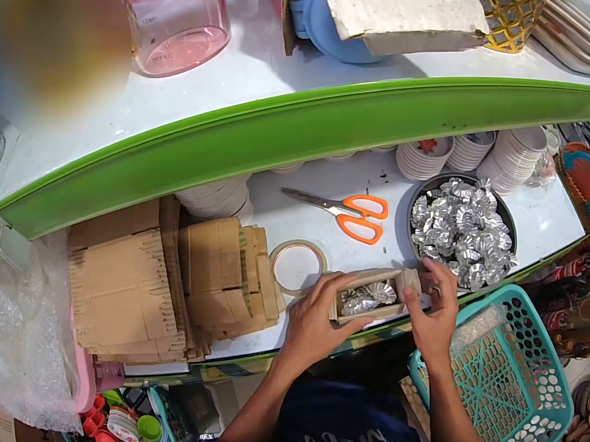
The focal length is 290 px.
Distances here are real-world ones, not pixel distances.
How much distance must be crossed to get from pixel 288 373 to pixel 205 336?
129 mm

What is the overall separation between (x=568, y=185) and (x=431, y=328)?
667 millimetres

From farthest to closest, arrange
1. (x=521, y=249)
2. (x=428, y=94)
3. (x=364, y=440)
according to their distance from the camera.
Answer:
(x=521, y=249)
(x=364, y=440)
(x=428, y=94)

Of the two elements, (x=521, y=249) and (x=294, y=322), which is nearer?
(x=294, y=322)

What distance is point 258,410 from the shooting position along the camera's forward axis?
0.345 m

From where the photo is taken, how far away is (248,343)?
414 millimetres

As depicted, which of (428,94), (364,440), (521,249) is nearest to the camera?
(428,94)

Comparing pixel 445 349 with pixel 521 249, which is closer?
pixel 445 349

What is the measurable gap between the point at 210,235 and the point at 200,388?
916 mm

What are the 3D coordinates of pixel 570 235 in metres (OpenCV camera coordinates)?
(0.618, 0.040, 0.436)

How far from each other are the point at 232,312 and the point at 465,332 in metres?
0.496

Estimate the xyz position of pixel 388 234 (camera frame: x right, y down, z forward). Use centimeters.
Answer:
(15.6, 2.3, 47.0)

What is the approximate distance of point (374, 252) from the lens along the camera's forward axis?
0.458m

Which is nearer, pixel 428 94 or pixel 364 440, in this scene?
pixel 428 94

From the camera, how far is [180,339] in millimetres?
303

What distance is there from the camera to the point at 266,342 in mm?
413

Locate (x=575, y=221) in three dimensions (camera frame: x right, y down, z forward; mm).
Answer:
(648, 7, 442)

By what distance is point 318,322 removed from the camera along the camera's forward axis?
0.363m

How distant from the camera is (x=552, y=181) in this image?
456mm

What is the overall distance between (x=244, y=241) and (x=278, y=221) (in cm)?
10.6

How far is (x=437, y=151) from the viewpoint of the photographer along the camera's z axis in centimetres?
43.4

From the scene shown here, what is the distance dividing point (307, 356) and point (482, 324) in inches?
17.15

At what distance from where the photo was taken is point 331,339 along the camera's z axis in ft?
1.182
